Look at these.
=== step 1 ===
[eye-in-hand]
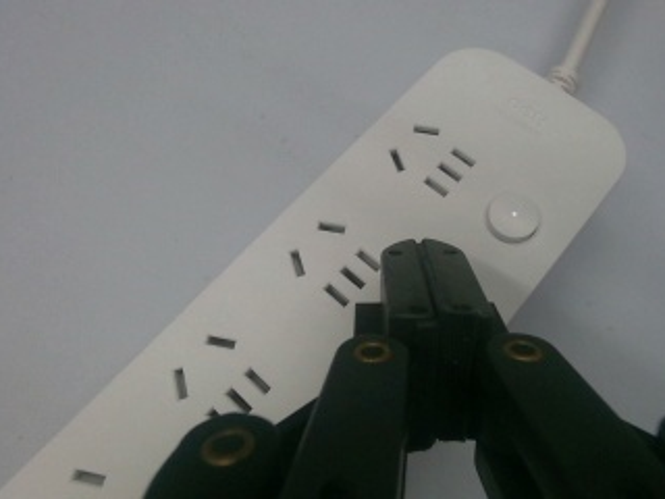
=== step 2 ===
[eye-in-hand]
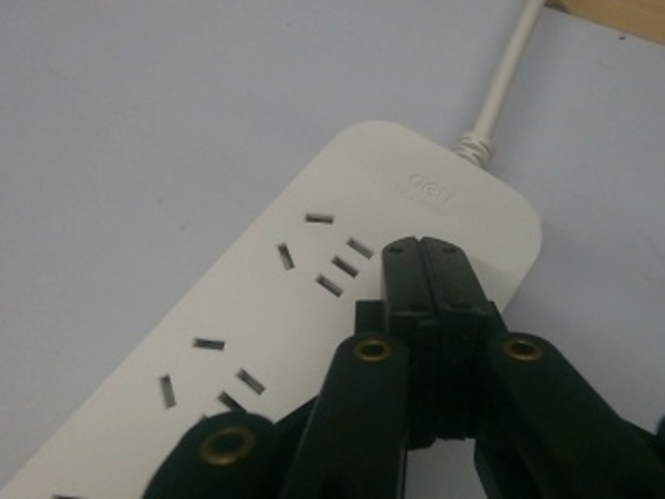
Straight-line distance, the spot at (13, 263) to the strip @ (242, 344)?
Roughly 10.3cm in a straight line.
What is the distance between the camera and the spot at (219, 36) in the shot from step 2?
I'd say 19.7cm.
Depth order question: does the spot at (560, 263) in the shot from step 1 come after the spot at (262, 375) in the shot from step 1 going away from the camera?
yes
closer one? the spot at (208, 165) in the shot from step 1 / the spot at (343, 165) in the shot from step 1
Pretty sure it's the spot at (343, 165) in the shot from step 1.
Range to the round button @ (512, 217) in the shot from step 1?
12.0cm, roughly.
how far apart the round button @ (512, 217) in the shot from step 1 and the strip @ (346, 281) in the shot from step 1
Around 4.8cm.
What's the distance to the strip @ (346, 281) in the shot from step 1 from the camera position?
12.0cm from the camera.
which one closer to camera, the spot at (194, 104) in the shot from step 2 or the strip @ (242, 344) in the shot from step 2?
The closer one is the strip @ (242, 344) in the shot from step 2.
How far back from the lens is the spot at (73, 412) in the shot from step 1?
Roughly 14.7cm.
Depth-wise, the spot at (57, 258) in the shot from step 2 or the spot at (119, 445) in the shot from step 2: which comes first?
The nearer one is the spot at (119, 445) in the shot from step 2.
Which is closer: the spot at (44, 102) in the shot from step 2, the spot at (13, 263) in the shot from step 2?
The spot at (13, 263) in the shot from step 2 sits closer.
